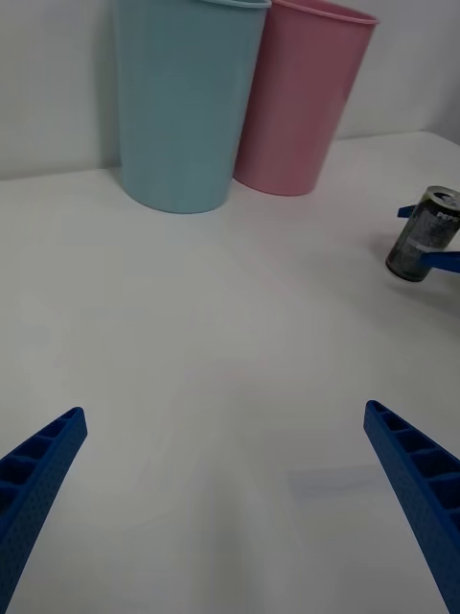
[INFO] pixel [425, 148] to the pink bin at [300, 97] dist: 0.49 m.
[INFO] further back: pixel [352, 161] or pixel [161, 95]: Pixel [352, 161].
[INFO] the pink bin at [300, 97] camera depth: 0.45 m.
